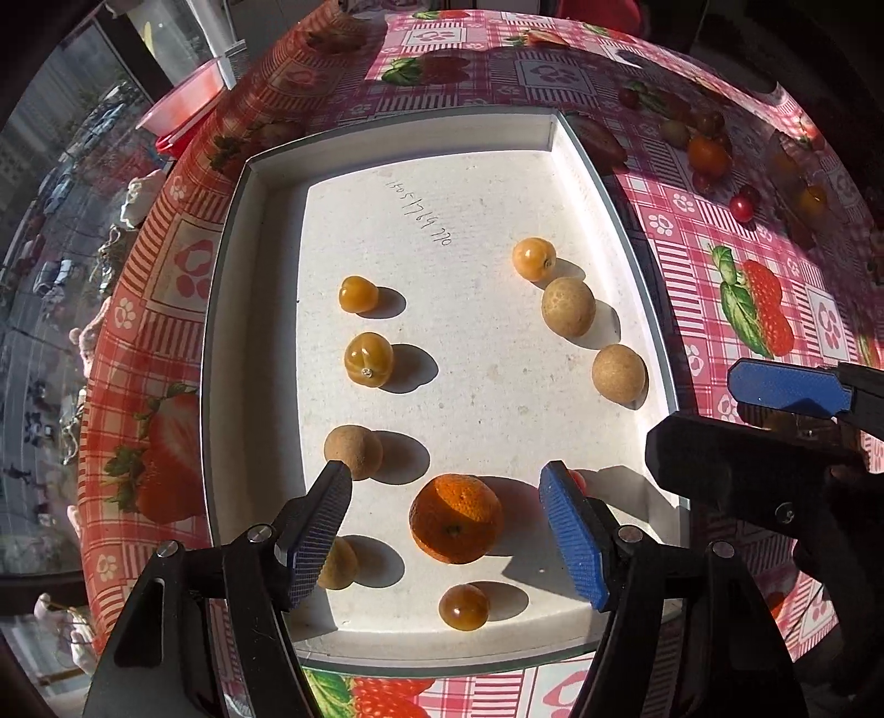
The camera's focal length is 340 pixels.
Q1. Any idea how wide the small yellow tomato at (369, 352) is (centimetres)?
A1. 2.2 centimetres

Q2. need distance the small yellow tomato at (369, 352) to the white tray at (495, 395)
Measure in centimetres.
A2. 6.0 centimetres

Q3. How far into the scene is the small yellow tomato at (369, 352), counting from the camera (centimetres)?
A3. 14.4 centimetres

